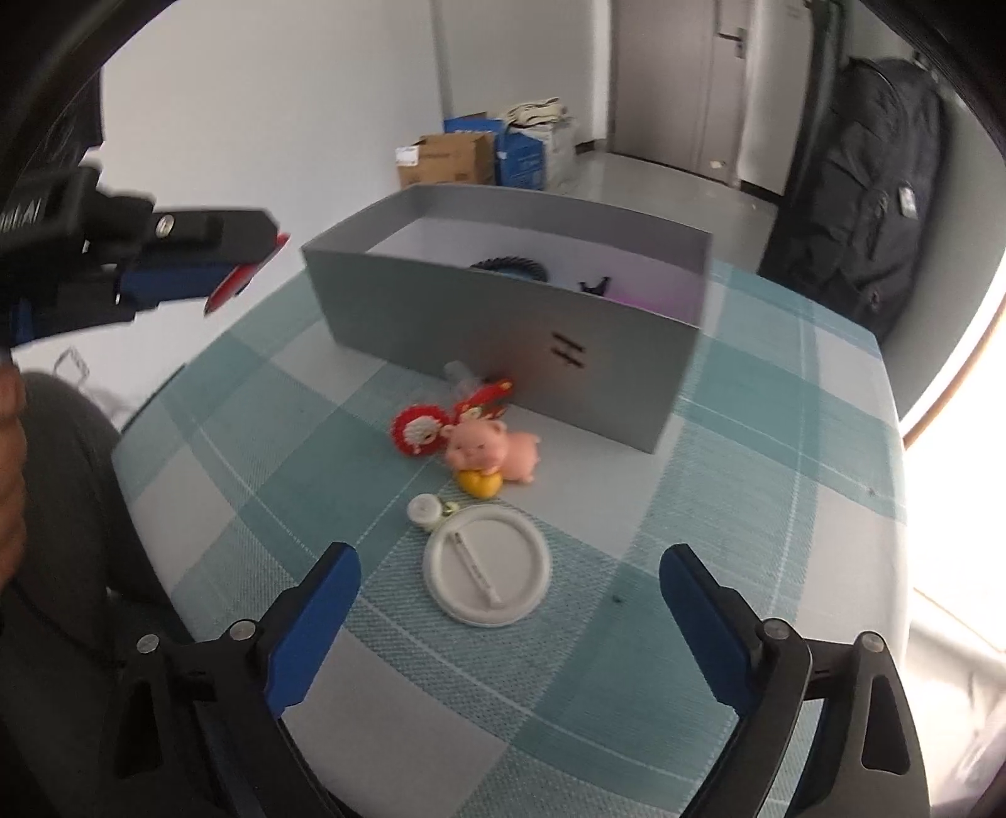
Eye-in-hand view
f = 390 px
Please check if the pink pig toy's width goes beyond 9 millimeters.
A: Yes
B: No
A
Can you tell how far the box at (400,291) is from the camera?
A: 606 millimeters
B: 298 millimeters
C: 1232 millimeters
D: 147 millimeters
D
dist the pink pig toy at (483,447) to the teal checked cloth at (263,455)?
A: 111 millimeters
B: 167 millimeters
A
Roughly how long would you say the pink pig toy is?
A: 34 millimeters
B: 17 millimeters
A
